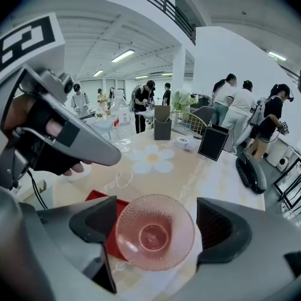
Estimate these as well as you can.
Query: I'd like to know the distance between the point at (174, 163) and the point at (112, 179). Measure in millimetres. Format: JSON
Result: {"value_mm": 202}
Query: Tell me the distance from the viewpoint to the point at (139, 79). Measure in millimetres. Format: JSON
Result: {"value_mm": 3824}
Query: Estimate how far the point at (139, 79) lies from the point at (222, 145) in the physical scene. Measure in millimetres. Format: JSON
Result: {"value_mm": 5116}
